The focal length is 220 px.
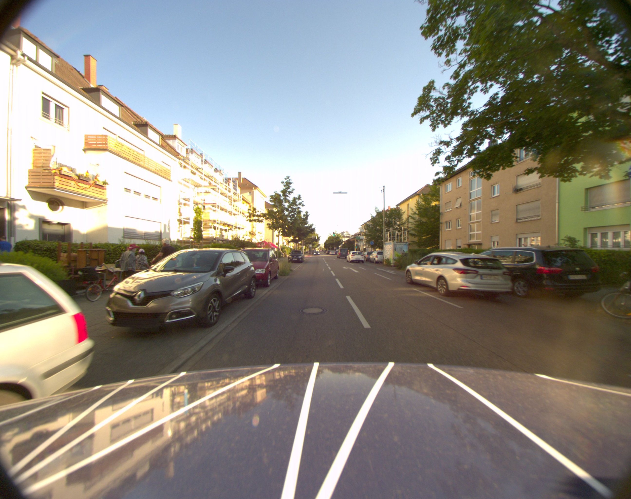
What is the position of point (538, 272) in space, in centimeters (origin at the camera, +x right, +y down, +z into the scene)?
(695, 65, 696)

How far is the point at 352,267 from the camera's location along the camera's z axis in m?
22.8

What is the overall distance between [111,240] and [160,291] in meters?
14.2

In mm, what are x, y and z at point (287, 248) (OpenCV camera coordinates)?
(-9839, -1270, 73886)

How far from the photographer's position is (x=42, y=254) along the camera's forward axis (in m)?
10.0

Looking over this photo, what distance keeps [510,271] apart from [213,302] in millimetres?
7781

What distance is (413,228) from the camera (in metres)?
43.5

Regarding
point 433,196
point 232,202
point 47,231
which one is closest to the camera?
point 47,231

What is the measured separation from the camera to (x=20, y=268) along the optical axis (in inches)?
222

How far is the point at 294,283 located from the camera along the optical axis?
10907 mm

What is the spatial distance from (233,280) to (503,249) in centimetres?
2681

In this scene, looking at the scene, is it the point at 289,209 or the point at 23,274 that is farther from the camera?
the point at 289,209

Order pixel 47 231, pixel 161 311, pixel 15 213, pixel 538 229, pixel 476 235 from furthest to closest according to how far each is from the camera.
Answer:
pixel 476 235 → pixel 538 229 → pixel 47 231 → pixel 15 213 → pixel 161 311

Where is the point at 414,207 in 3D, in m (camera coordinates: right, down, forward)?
(19.02, -8.58, 42.99)

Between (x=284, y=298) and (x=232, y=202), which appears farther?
(x=232, y=202)

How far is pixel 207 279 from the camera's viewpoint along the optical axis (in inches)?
181

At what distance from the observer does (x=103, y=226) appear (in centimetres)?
1352

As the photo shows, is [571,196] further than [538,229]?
No

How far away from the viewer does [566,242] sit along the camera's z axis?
44.1ft

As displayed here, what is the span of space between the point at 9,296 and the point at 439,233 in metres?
39.7

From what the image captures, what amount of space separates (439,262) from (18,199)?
1908 cm

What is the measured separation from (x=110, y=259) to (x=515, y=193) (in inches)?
1204

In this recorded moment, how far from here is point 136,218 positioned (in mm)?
15705
